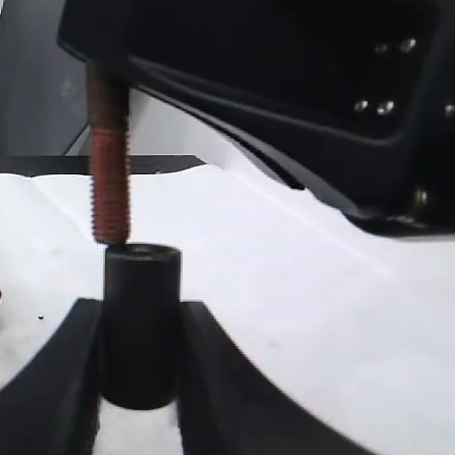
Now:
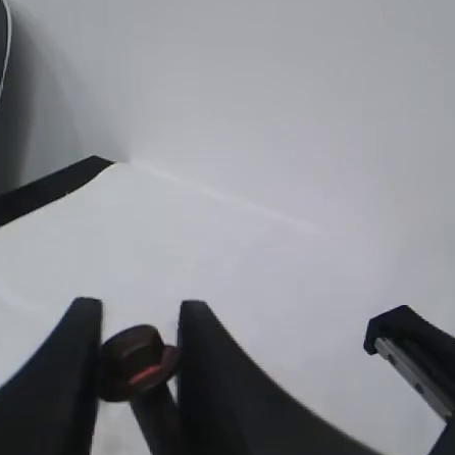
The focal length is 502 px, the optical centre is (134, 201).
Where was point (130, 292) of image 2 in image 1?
[191, 260]
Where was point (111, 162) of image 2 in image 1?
[205, 163]
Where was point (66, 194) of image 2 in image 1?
[158, 173]
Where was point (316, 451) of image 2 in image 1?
on the gripper
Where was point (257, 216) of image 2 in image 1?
[338, 250]
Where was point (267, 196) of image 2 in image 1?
[355, 234]
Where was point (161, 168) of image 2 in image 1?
[254, 182]
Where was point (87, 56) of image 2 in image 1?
hidden
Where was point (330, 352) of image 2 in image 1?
[380, 379]
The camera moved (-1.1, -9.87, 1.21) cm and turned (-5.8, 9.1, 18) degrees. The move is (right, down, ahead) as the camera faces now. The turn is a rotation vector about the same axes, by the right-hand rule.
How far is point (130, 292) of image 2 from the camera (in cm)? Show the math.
Same point in image 1: (191, 260)
Lens distortion: small
With the camera's turn undone = (191, 260) rotated by (5.8, -9.1, -18) degrees = (119, 202)
Disparity in y = 202 − 292 = -90 px
Pixels from centre = 202 − 201 = 1 px
Depth = (focal length × move down − pixels from centre × move ahead) ÷ disparity = (502 × (-9.87) − 1 × 1.21) ÷ (-90) = (-4954.74 − 1.21) ÷ (-90) = -4955.95 ÷ (-90) = 55.1 cm
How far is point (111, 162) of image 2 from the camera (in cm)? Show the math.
Same point in image 1: (205, 163)
Lens distortion: small
With the camera's turn undone = (205, 163) rotated by (5.8, -9.1, -18) degrees = (103, 105)
Disparity in y = 105 − 162 = -57 px
Pixels from centre = 105 − 201 = -96 px
Depth = (focal length × move down − pixels from centre × move ahead) ÷ disparity = (502 × (-9.87) − (-96) × 1.21) ÷ (-57) = (-4954.74 − (-116.16)) ÷ (-57) = -4838.58 ÷ (-57) = 84.9 cm
